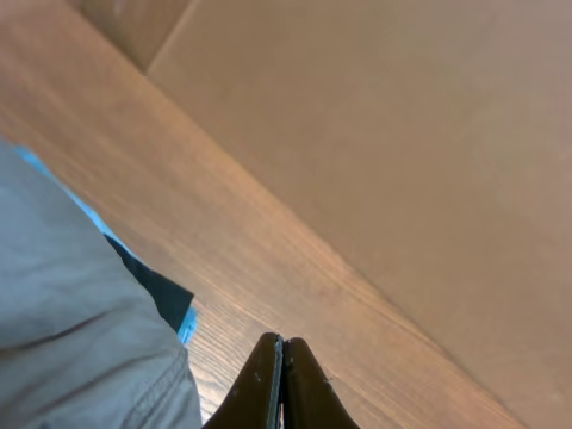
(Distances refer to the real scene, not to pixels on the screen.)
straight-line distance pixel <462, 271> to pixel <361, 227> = 0.150 m
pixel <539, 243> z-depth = 0.457 m
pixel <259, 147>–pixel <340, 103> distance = 0.126 m
